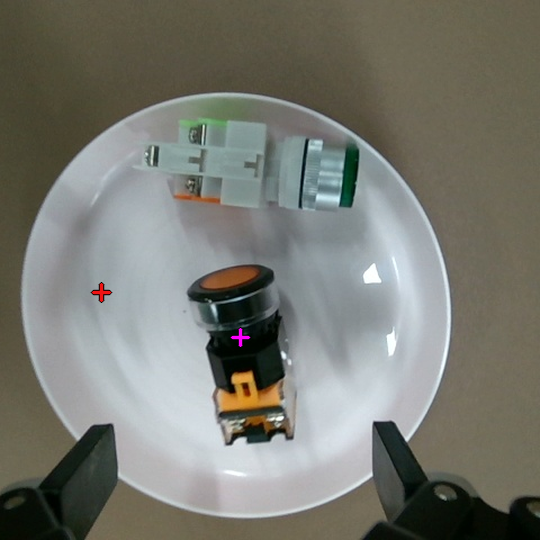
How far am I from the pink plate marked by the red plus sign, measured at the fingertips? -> It's 0.096 metres.
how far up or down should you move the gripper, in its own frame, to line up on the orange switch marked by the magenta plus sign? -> I'd say 0.035 metres up.
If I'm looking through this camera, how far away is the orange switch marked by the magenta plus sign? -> About 0.163 metres from the camera.
